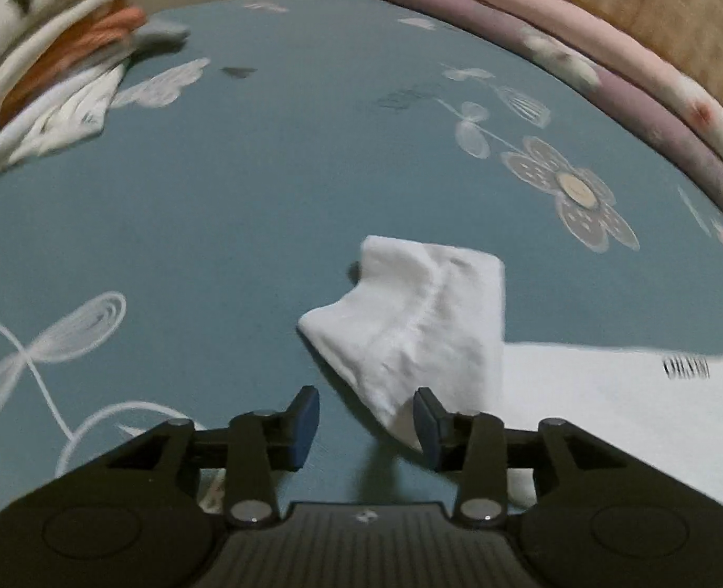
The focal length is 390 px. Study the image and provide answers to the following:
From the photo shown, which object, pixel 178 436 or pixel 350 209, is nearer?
pixel 178 436

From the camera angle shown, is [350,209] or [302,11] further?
[302,11]

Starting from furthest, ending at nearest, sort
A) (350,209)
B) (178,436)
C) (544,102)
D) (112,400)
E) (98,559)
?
(544,102) > (350,209) > (112,400) > (178,436) > (98,559)

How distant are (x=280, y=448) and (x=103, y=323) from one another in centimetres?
14.3

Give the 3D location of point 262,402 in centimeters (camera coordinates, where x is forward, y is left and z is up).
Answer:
(17.5, 4.6, -5.0)

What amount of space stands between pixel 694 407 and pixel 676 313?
0.362ft

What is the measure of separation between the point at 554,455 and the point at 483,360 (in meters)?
0.092

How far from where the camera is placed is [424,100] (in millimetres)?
412

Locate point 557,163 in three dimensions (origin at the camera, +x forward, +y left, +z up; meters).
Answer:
(0.404, -0.230, 0.155)

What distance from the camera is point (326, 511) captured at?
6.0cm

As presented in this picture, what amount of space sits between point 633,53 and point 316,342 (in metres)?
0.960

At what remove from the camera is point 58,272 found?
188mm

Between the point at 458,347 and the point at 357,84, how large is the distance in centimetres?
35.0

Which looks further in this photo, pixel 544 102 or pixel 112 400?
pixel 544 102

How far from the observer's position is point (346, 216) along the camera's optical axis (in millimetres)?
262

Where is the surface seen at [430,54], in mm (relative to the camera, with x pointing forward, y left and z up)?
(546, -110, 389)

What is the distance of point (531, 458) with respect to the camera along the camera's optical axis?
0.093 m

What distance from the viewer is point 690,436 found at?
0.682ft

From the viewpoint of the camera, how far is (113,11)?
27.9 centimetres

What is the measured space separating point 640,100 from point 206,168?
35.36 inches

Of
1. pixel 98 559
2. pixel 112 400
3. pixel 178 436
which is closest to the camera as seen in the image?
pixel 98 559

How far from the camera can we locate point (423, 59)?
0.519 metres

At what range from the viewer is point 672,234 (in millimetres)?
402
